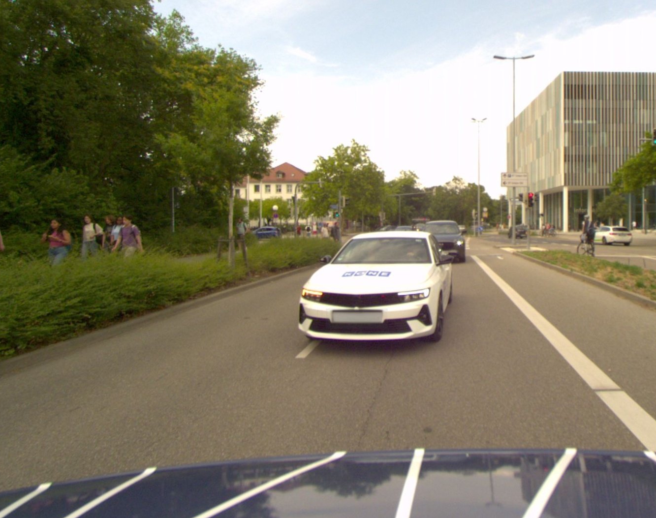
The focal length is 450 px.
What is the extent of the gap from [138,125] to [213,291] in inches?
417

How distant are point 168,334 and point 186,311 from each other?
4.55 ft

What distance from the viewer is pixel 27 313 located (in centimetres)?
623

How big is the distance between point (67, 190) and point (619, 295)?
15.3 meters

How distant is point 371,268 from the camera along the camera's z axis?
7.35m

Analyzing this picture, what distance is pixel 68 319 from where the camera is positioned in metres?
6.81

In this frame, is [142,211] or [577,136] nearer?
[142,211]

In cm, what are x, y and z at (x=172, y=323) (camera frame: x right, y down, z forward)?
(-253, 108, 864)

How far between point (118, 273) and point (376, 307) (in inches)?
198

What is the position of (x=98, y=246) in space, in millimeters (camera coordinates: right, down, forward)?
(-6411, -455, 14900)

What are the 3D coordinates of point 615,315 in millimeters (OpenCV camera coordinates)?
(4831, 969, 6747)

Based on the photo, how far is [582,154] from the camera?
68822 millimetres

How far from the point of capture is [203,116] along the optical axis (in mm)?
11853

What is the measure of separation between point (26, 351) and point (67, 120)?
474 inches

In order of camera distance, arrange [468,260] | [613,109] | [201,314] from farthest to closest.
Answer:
[613,109]
[468,260]
[201,314]

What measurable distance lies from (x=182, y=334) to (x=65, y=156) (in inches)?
573

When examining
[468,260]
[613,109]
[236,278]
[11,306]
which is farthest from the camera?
[613,109]

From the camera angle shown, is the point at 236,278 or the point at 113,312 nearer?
the point at 113,312

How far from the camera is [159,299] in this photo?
27.8ft

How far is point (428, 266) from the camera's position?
24.9ft

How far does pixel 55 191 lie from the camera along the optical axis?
611 inches

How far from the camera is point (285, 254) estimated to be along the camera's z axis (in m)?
15.8
